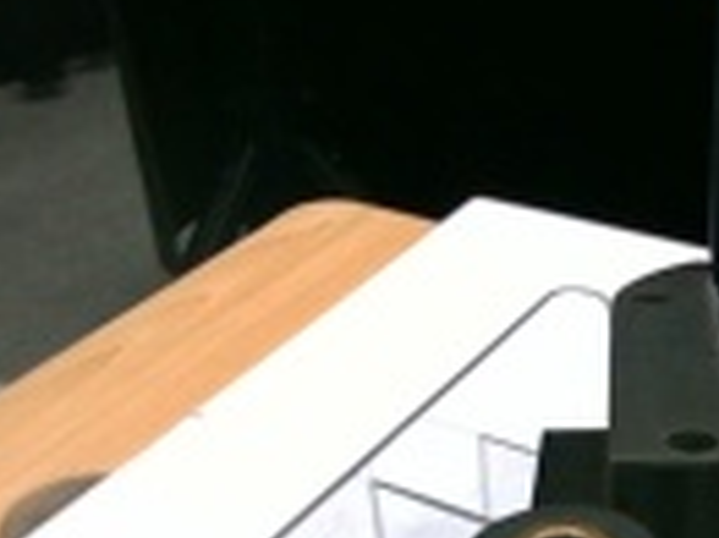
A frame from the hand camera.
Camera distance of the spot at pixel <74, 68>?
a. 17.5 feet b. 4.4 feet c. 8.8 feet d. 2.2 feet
c. 8.8 feet
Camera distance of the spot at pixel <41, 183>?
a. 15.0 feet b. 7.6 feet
b. 7.6 feet
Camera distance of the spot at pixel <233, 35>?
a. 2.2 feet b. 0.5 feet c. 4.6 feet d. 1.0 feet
c. 4.6 feet
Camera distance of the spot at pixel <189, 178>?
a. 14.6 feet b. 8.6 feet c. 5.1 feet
c. 5.1 feet
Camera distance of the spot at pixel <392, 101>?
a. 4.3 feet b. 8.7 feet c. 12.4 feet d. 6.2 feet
a. 4.3 feet
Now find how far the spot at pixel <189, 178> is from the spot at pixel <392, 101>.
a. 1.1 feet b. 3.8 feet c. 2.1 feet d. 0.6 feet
a. 1.1 feet
